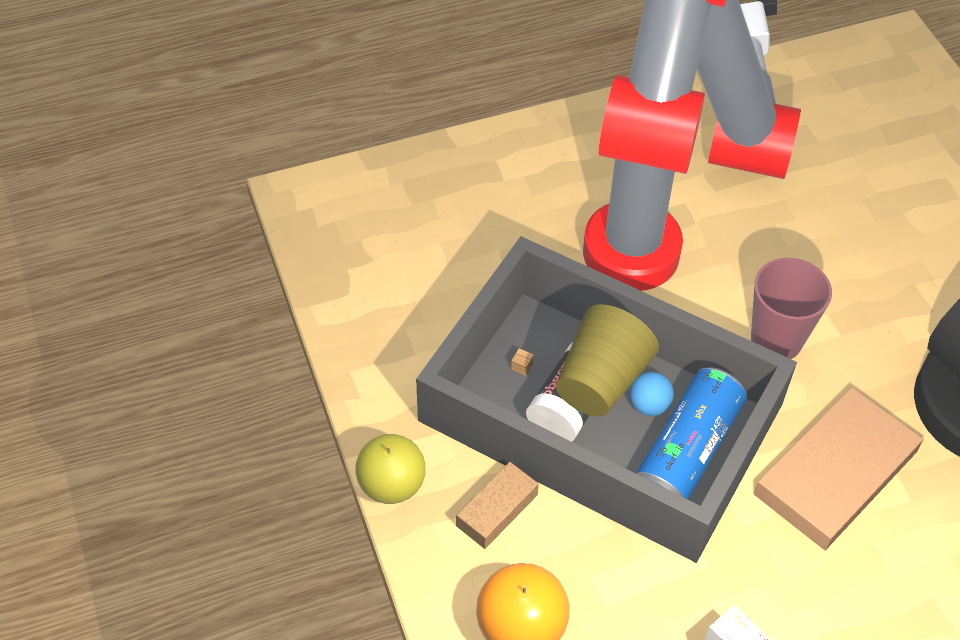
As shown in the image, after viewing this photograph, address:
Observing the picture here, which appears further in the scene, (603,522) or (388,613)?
(388,613)

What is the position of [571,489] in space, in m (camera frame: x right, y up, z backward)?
(0.085, -0.158, -1.313)

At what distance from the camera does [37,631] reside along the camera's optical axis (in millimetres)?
2213

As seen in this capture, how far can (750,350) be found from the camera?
4.391 feet

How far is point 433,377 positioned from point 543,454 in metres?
0.126

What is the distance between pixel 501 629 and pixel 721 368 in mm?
360

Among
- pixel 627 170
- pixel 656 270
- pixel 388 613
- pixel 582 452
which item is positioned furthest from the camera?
pixel 388 613

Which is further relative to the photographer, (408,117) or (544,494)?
(408,117)

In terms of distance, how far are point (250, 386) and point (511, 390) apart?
117.5 cm

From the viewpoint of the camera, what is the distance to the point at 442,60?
2.967 meters

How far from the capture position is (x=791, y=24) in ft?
9.988

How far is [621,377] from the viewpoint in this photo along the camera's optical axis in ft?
4.212

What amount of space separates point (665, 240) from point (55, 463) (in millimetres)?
1339

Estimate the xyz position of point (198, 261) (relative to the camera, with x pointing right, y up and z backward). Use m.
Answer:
(-0.529, 0.110, -2.646)

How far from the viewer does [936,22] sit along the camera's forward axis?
10.019 feet

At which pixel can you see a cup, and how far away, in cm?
(788, 297), 142.2 cm

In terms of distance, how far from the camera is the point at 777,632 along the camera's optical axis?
125.2cm

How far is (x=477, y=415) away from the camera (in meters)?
1.304

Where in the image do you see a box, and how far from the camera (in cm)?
(837, 468), 132.1 cm
